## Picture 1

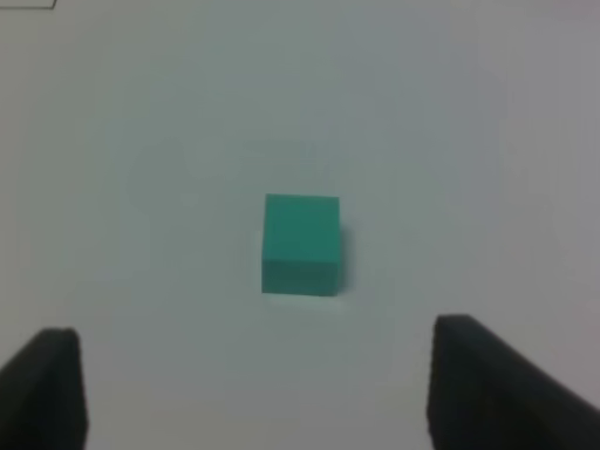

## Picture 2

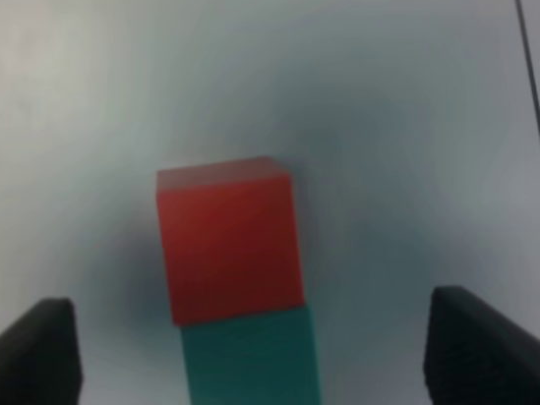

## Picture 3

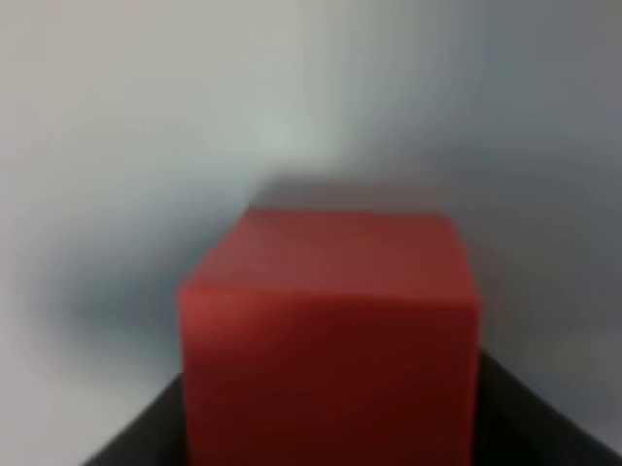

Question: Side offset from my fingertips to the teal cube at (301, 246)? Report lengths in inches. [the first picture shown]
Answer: About 1.7 inches to the right, I think.

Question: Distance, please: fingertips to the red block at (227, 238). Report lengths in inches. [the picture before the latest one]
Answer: 2.5 inches from the fingertips.

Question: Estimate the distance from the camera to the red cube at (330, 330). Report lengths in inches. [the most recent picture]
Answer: That's 3.2 inches.

